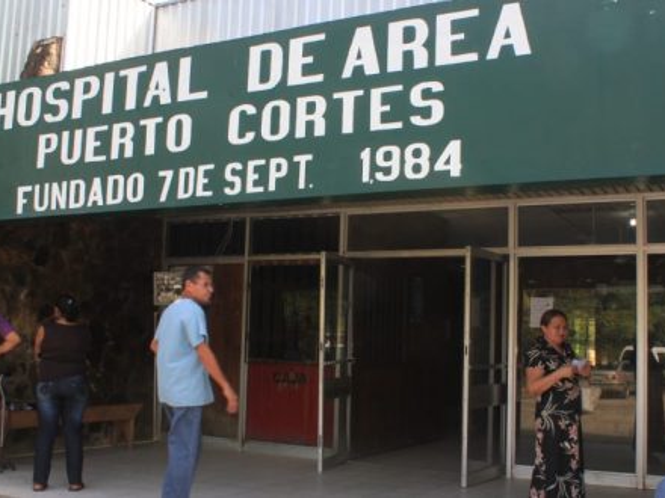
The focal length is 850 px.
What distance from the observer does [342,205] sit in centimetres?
889

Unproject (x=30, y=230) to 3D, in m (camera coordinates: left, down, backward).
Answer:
(3.15, -0.20, -8.96)

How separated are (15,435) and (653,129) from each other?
6.77m

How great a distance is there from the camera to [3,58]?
10.2m

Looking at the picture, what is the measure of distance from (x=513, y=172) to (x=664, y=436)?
10.8ft

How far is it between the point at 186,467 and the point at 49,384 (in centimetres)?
214

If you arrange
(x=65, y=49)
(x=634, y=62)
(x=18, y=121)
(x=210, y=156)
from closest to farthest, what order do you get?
1. (x=634, y=62)
2. (x=210, y=156)
3. (x=18, y=121)
4. (x=65, y=49)

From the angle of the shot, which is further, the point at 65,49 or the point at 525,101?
the point at 65,49

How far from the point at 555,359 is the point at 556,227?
233 cm

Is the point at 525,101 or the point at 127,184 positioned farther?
the point at 127,184

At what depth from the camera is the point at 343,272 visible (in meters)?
8.56

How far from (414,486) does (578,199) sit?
2927 mm

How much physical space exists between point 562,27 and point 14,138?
4.94m

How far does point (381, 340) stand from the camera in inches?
367

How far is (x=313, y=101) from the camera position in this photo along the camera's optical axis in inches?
236

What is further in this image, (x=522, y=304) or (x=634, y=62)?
(x=522, y=304)

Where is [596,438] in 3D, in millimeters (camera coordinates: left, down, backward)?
(-2324, 1672, -7371)

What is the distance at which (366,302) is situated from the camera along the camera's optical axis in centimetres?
898

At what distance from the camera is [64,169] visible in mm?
7242

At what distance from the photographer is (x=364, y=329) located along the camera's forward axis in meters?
9.05

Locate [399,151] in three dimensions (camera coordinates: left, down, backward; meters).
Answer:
(-0.44, -0.64, -5.57)

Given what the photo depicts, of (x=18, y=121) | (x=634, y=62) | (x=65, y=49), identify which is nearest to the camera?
(x=634, y=62)

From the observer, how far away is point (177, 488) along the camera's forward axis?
532 cm
